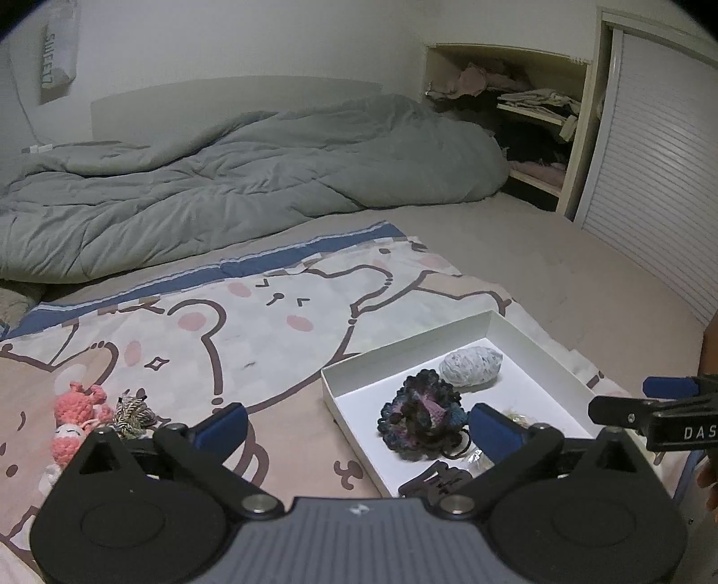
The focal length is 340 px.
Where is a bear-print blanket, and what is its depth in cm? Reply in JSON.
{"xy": [252, 341], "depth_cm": 45.1}
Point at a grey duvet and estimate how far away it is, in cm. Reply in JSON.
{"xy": [83, 211], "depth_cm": 52.3}
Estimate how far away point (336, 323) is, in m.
0.498
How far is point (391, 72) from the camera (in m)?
1.151
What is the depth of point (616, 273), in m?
0.743
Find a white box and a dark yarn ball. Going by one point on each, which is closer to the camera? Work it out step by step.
White box: pixel (534, 386), depth ≈ 40.3 cm
Dark yarn ball: pixel (425, 418), depth ≈ 30.7 cm
Compare the depths: 30.7 < 40.3
Answer: dark yarn ball
